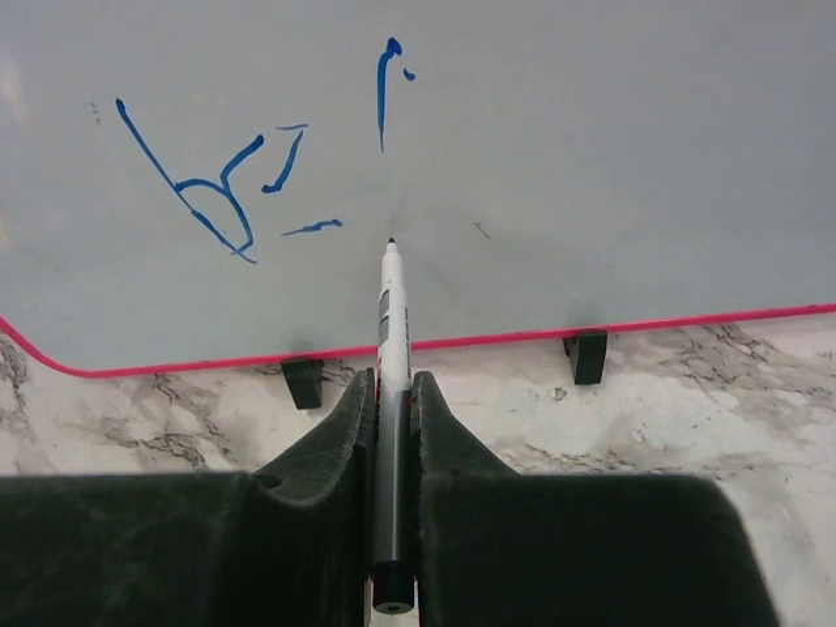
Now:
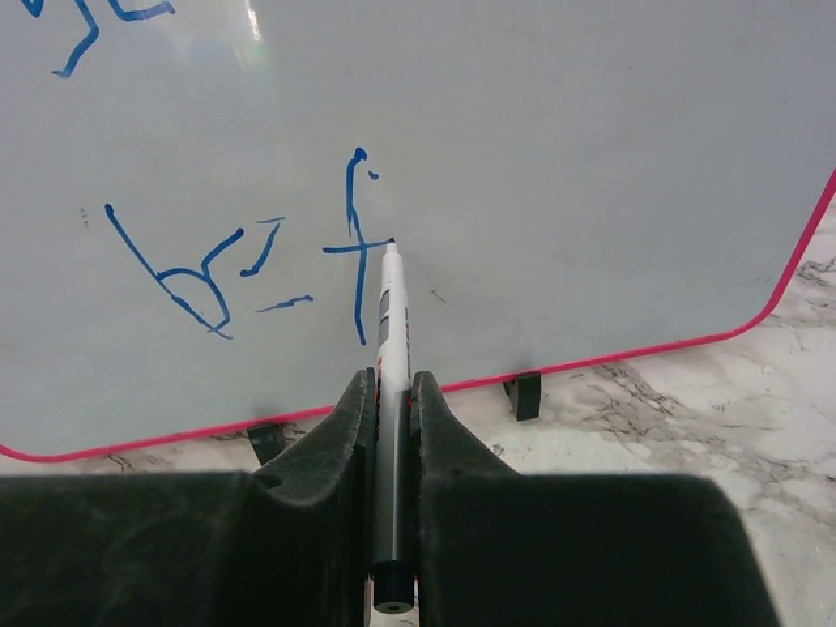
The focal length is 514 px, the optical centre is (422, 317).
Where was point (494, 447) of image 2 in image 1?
[555, 391]
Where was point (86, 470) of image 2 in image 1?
[131, 396]
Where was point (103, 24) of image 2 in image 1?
out of view
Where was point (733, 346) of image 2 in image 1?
out of view
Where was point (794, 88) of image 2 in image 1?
out of view
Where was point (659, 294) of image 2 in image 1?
[758, 212]
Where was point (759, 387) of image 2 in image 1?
out of view
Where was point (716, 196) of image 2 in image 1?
out of view
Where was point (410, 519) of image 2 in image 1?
on the gripper
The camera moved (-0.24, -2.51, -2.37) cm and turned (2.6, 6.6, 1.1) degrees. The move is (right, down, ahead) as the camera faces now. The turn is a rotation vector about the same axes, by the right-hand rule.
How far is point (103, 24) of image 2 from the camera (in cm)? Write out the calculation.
In image 1: out of view, so can't triangulate
Estimated depth: about 14.7 cm
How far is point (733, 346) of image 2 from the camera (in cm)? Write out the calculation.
In image 1: out of view, so can't triangulate
Estimated depth: about 30.7 cm
